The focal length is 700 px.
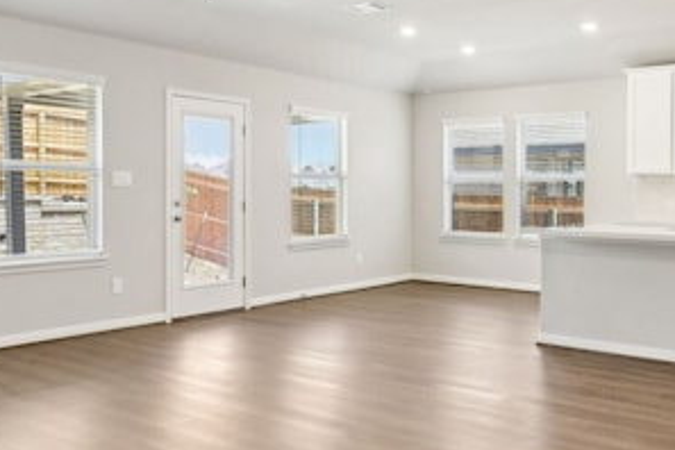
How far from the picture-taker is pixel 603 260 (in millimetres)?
5080

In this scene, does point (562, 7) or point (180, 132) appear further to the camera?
point (180, 132)

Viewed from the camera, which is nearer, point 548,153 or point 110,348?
point 110,348

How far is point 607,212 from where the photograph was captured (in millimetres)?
7794

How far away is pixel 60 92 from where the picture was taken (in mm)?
6348

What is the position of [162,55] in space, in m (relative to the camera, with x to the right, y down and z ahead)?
(-1.59, -1.60, 6.90)

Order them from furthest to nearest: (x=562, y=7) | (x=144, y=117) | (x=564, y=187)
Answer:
1. (x=564, y=187)
2. (x=144, y=117)
3. (x=562, y=7)

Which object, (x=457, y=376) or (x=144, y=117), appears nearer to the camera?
(x=457, y=376)

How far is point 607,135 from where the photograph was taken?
7.79 meters

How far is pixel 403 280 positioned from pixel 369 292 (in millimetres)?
972

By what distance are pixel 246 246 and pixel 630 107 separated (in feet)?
14.3

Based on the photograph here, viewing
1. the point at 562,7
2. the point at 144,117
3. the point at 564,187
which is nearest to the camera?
the point at 562,7

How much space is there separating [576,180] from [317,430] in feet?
18.1

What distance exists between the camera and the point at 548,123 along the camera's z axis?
8343 millimetres

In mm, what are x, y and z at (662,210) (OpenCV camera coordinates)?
(3561, -156, 7178)

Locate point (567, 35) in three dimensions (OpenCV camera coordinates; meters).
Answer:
(2.35, -1.94, 6.80)

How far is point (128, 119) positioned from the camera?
6.71 meters

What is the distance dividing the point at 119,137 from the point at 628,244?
14.8ft

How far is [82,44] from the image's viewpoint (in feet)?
21.0

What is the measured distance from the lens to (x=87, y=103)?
6526 millimetres

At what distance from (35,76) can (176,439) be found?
3.69m

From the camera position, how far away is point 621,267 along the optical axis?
4.98 meters

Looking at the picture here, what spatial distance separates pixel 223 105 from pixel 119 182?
1.38 m
